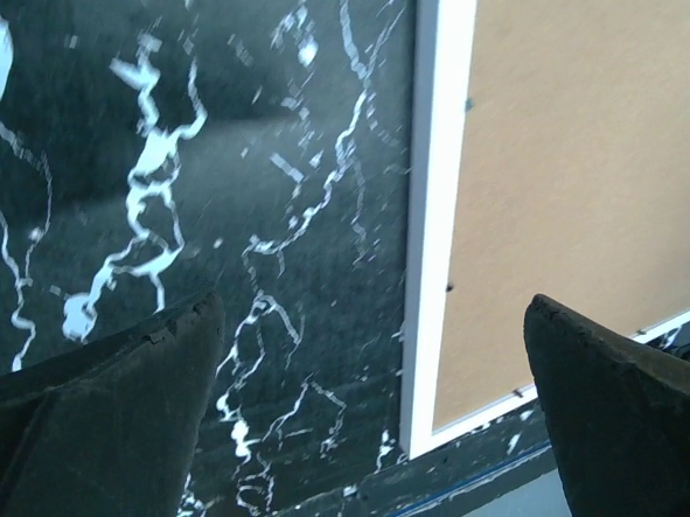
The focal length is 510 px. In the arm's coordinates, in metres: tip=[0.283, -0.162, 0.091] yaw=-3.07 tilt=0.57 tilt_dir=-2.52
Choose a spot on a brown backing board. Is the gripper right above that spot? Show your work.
Brown backing board: at (649, 56)
Where the gripper would land: (283, 193)
Offset right in the image ≈ 0.193 m
Offset up in the image ≈ 0.035 m
Image right, in the arm's axes = (cos(yaw), sin(yaw)) = (cos(-3.07), sin(-3.07)) = (-0.997, -0.072)
Image up, in the arm's axes = (-sin(yaw), cos(yaw)) = (0.072, -0.997)
Move = offset right · image right + offset up · image up = 0.193 · (-0.997, -0.072) + 0.035 · (0.072, -0.997) = (-0.190, -0.049) m
Target = tip + move = (0.283, -0.162) + (-0.190, -0.049) = (0.093, -0.211) m
Length of the move = √((-0.190)² + (-0.049)²) = 0.196 m
Lined up (within 0.02 m)? 0.196 ≥ 0.02, so no
